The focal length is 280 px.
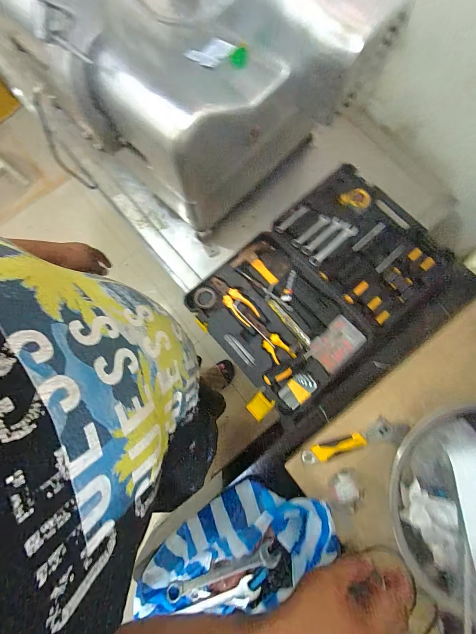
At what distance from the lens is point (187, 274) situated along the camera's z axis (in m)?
0.734

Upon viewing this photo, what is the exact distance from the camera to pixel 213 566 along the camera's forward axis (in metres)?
0.508

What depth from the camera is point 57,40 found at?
40.8cm

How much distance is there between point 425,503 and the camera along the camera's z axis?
0.466 meters

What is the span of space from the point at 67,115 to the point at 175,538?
101.0 cm

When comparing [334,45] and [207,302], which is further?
[207,302]

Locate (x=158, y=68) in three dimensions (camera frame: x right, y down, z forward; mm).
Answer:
(-134, -421, 479)

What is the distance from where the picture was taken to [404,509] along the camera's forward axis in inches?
18.77

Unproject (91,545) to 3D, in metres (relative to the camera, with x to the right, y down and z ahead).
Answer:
(-0.093, 0.145, 0.180)

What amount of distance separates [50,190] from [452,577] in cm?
221.4

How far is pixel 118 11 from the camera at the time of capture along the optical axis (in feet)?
1.662

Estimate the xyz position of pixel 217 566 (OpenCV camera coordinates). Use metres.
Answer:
(-0.038, 0.447, 0.508)

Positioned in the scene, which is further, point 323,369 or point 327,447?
point 323,369

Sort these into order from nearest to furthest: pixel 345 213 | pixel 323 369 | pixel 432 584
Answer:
pixel 432 584 → pixel 323 369 → pixel 345 213

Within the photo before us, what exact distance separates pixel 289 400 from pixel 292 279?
0.897ft

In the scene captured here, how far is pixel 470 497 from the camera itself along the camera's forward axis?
450 millimetres

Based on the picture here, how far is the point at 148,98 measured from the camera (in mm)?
450

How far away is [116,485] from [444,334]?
608 mm

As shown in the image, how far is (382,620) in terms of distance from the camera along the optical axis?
303mm

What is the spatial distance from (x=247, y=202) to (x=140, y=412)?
596 millimetres

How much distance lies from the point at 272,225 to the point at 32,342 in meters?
0.595

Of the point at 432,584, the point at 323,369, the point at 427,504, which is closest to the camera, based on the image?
the point at 432,584

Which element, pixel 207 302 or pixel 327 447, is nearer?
pixel 327 447
